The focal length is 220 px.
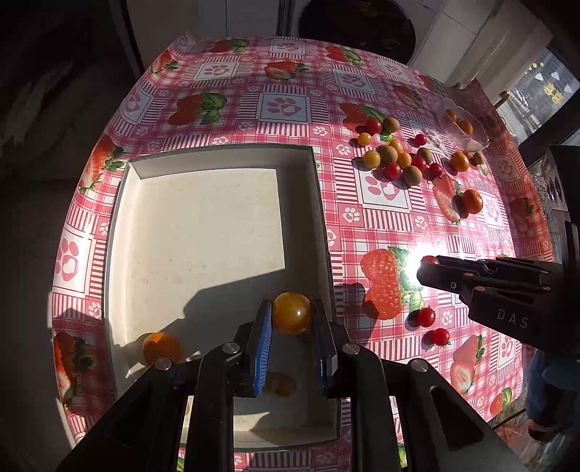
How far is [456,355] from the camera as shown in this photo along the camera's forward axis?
0.21m

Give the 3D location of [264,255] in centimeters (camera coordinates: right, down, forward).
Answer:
(-2.6, 0.7, 21.5)

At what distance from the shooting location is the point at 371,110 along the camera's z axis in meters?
0.30

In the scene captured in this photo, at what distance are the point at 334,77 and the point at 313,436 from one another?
1.710ft

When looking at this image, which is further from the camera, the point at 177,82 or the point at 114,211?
the point at 177,82

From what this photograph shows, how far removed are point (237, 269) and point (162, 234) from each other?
9.1cm

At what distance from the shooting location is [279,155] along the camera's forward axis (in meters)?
0.23

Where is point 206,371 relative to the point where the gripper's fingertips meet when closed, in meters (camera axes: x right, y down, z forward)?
(-0.029, 0.008, -0.066)

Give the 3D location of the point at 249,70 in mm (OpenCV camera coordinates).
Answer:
(-76, -319, 306)

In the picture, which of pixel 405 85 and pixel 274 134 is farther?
pixel 405 85

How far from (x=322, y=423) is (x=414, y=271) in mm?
195

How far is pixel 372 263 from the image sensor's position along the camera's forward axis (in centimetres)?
22.8

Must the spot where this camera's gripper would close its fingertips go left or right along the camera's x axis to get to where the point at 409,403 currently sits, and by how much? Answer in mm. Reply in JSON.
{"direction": "right", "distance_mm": 40}

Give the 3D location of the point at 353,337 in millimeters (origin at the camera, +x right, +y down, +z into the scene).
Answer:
(61, 89, 205)

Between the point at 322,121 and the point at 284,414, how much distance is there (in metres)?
0.36

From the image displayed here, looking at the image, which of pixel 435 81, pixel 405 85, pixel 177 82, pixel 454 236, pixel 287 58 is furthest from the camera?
pixel 435 81

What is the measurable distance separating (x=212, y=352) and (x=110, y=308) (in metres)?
0.17

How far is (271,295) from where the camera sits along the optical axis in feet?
0.67

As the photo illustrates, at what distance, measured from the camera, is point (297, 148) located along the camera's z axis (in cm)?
22.1

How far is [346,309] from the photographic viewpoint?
0.695 feet

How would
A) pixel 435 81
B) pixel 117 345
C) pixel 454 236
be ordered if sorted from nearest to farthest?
pixel 117 345, pixel 454 236, pixel 435 81

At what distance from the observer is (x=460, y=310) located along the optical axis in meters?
0.22

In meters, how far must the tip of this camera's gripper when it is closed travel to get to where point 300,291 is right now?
0.08

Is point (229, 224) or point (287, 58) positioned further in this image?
point (287, 58)

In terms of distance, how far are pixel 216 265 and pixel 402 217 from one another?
219mm

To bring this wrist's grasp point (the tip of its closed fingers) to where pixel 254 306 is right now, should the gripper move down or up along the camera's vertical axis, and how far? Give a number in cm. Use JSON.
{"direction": "down", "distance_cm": 2.0}

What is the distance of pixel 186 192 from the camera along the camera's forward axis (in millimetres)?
224
